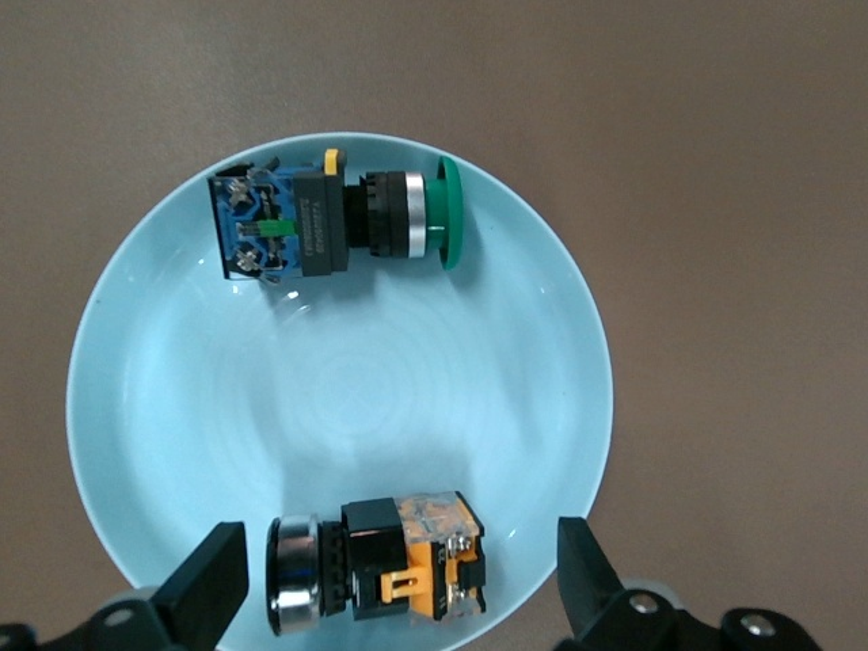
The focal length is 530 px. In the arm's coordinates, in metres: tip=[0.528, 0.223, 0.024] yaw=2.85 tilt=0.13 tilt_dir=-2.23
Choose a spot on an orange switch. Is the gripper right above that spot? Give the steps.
Orange switch: at (373, 559)
Going straight down, the gripper lands at: (405, 523)
Error right in the picture ≈ -0.010 m
Error up in the picture ≈ -0.008 m
Picture right, in the arm's axes = (cos(yaw), sin(yaw)) = (cos(2.85), sin(2.85)) = (-0.958, 0.287)
Picture up, in the arm's axes = (-sin(yaw), cos(yaw)) = (-0.287, -0.958)
Move = error right · picture right + error up · picture up = -0.010 · (-0.958, 0.287) + (-0.008) · (-0.287, -0.958) = (0.012, 0.005) m
Goal = tip + move = (0.528, 0.223) + (0.012, 0.005) = (0.540, 0.228) m
Distance to move = √(0.012² + 0.005²) = 0.013 m
Lined up (within 0.02 m)? 0.013 < 0.02, so yes
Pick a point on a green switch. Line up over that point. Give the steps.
Green switch: at (332, 219)
Going straight down, the gripper lands at: (405, 523)
Error right in the picture ≈ -0.022 m
Error up in the picture ≈ 0.098 m
Picture right, in the arm's axes = (cos(yaw), sin(yaw)) = (cos(2.85), sin(2.85)) = (-0.958, 0.287)
Picture up, in the arm's axes = (-sin(yaw), cos(yaw)) = (-0.287, -0.958)
Move = error right · picture right + error up · picture up = -0.022 · (-0.958, 0.287) + 0.098 · (-0.287, -0.958) = (-0.007, -0.100) m
Goal = tip + move = (0.528, 0.223) + (-0.007, -0.100) = (0.521, 0.123) m
Distance to move = √((-0.007)² + (-0.100)²) = 0.100 m
Lined up to begin with (within 0.02 m)? 0.100 ≥ 0.02, so no
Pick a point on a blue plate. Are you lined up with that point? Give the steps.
Blue plate: at (164, 271)
Going straight down, the gripper lands at: (405, 523)
Error right in the picture ≈ -0.086 m
Error up in the picture ≈ 0.086 m
Picture right, in the arm's axes = (cos(yaw), sin(yaw)) = (cos(2.85), sin(2.85)) = (-0.958, 0.287)
Picture up, in the arm's axes = (-sin(yaw), cos(yaw)) = (-0.287, -0.958)
Move = error right · picture right + error up · picture up = -0.086 · (-0.958, 0.287) + 0.086 · (-0.287, -0.958) = (0.058, -0.107) m
Goal = tip + move = (0.528, 0.223) + (0.058, -0.107) = (0.586, 0.116) m
Distance to move = √(0.058² + (-0.107)²) = 0.122 m
Lined up (within 0.02 m)? 0.122 ≥ 0.02, so no
